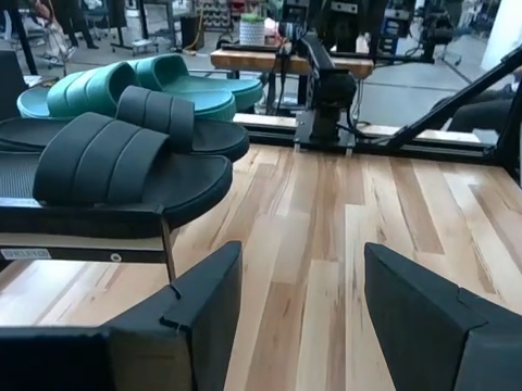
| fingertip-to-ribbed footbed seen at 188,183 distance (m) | 0.185 |
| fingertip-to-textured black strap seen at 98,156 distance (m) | 0.192 |
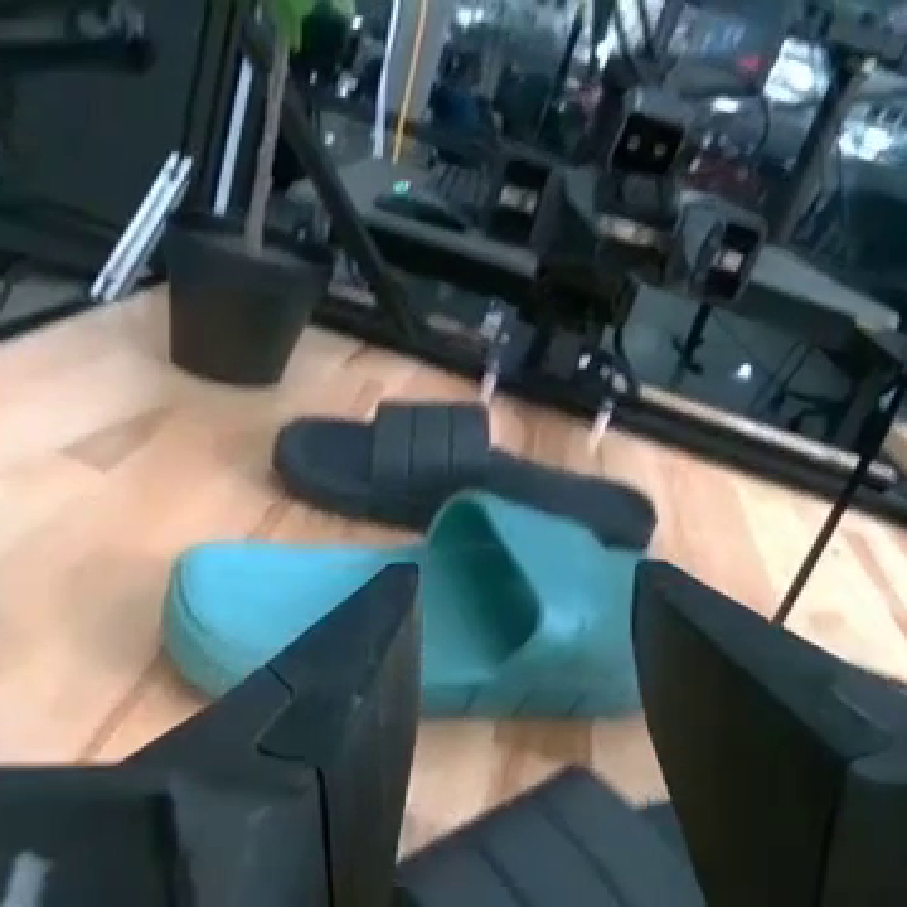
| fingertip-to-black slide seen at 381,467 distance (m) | 0.355 |
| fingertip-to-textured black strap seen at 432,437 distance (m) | 0.371 |
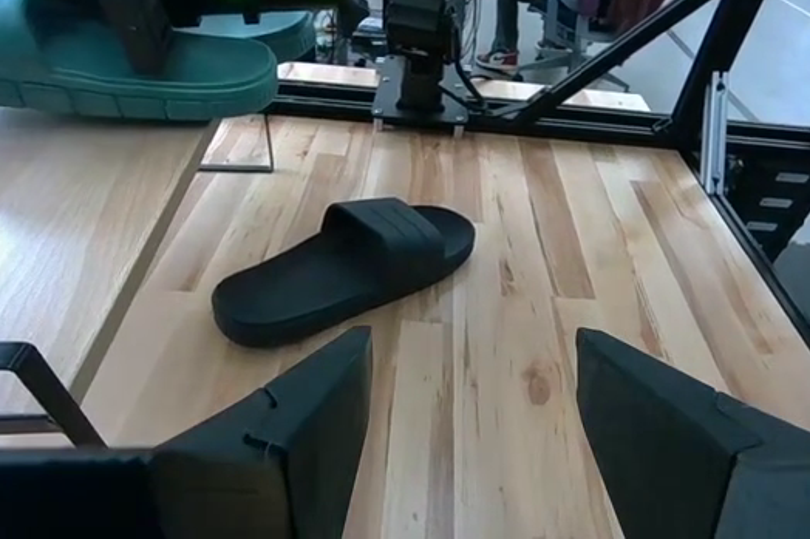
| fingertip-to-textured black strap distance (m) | 0.328 |
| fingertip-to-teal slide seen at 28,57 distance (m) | 0.290 |
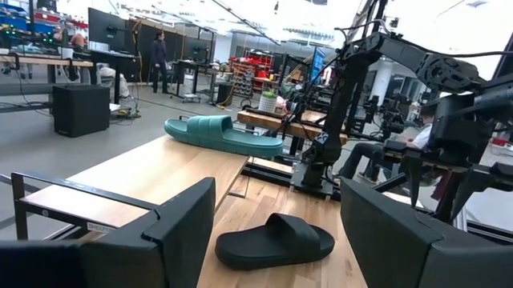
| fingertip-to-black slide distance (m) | 0.407 |
